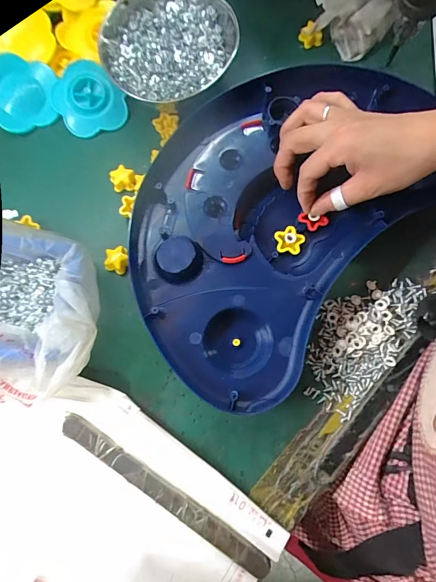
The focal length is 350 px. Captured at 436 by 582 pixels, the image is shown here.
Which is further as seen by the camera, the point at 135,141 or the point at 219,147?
the point at 135,141

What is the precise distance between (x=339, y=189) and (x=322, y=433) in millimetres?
210

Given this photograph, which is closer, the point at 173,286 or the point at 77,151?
the point at 173,286

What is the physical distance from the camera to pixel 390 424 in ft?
0.97

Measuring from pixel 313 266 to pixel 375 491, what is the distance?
193 millimetres

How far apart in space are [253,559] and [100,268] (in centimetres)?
28.1

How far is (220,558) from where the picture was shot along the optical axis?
28.1 centimetres

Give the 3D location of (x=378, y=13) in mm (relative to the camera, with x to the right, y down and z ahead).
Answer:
(173, -298, 380)

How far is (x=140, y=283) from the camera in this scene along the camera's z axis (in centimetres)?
30.4

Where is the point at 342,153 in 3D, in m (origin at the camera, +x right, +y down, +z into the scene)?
(0.095, -0.106, 0.271)

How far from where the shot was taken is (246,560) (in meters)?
0.28

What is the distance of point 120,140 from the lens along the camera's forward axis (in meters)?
0.37

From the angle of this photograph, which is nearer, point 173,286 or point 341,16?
point 173,286

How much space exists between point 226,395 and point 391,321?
0.17 m

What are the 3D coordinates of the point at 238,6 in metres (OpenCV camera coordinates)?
(0.024, -0.332, 0.412)

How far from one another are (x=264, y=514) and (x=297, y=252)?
22.2 cm

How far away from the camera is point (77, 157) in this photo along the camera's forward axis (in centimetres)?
37.5

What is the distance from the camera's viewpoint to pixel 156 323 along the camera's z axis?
0.960 ft

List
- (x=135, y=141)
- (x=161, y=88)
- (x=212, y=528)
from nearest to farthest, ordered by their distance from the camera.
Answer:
(x=212, y=528) < (x=161, y=88) < (x=135, y=141)

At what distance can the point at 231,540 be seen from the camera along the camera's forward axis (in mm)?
282

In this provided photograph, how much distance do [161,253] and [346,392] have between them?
20.3cm

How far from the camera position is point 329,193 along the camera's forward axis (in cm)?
30.0

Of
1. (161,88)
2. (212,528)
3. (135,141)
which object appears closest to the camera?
(212,528)
